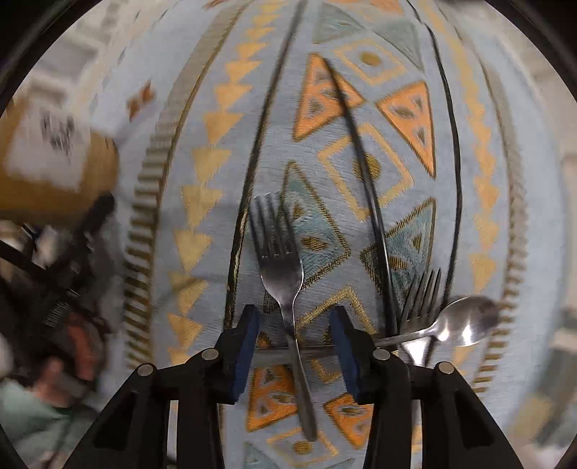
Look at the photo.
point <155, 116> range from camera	12 cm
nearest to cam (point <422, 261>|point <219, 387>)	point <219, 387>
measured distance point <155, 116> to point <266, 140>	10 cm
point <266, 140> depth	11 cm
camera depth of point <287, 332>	11 cm
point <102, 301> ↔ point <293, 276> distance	15 cm
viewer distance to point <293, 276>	11 cm
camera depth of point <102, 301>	13 cm
